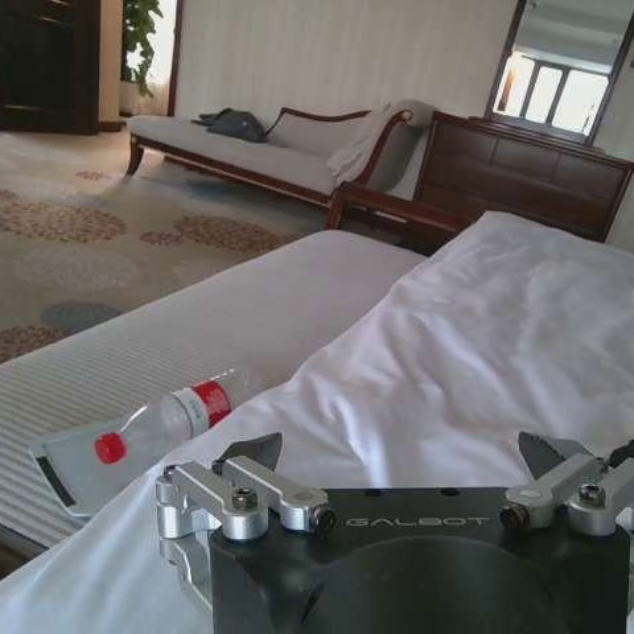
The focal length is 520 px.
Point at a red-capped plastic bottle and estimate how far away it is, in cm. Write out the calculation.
Location: (181, 415)
Opposite edges: (104, 463), (247, 372)
Apparent size = √((247 − 104)² + (463 − 372)²) = 169 px
True size ≈ 20.2 cm
Distance from the camera = focal length × true size ÷ apparent size = 520 × 20.2 ÷ 169 = 62.2 cm
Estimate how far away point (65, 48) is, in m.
3.754
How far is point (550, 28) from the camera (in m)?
3.065
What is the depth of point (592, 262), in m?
1.275
